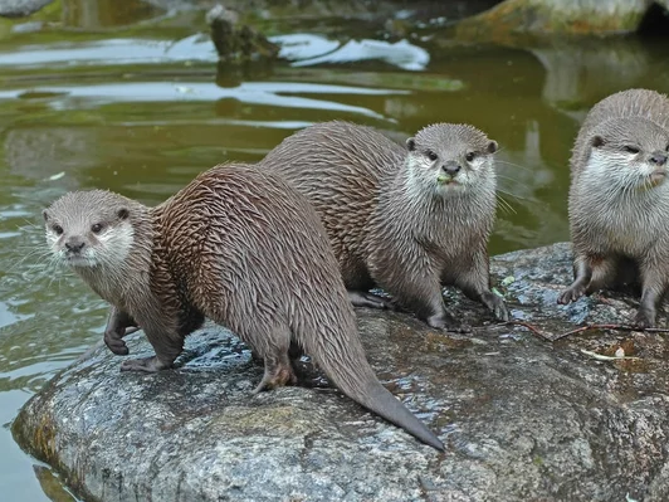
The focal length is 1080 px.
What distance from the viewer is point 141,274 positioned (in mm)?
3365

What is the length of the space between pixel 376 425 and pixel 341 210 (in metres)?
1.31

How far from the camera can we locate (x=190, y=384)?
3.35 meters

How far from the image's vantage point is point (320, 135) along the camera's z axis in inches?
166

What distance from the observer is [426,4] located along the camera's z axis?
10.4 meters

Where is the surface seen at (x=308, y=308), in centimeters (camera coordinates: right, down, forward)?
(-8, 17, 320)

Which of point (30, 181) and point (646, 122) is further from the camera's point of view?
point (30, 181)

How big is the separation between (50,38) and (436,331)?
20.1 feet

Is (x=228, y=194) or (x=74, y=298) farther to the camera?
(x=74, y=298)

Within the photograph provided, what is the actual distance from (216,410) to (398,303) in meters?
1.08

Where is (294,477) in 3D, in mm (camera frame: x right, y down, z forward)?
(-102, 586, 2793)

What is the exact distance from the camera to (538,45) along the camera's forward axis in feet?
30.8

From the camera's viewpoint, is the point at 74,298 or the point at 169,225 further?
the point at 74,298

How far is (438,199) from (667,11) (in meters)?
6.94

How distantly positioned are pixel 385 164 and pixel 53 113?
3.93 metres

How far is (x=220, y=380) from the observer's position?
3.34m

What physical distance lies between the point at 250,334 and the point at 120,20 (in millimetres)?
6756

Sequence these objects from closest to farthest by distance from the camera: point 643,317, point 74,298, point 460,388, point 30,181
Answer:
1. point 460,388
2. point 643,317
3. point 74,298
4. point 30,181

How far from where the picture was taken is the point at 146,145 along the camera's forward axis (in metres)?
6.74

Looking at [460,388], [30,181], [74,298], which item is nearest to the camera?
[460,388]

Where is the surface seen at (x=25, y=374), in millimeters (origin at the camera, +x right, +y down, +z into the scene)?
(-1181, 471, 4132)

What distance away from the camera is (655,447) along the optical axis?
3.23 metres

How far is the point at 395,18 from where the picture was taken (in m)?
10.1
